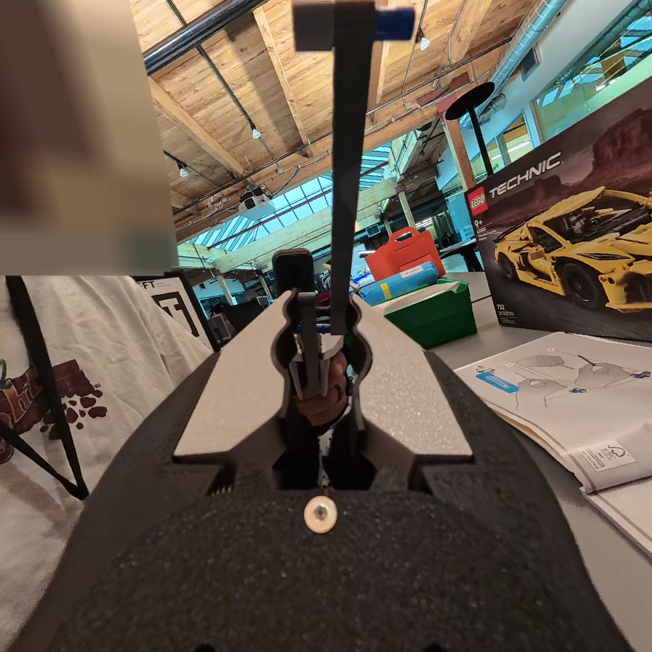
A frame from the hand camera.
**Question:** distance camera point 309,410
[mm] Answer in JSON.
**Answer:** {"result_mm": 261}

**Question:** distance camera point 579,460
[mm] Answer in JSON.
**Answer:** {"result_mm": 192}

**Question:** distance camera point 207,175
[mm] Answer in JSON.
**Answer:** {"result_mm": 4595}

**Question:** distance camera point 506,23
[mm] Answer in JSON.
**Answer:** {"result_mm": 3904}

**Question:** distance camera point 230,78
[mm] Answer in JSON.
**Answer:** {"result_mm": 3092}

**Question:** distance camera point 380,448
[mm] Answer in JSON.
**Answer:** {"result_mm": 68}

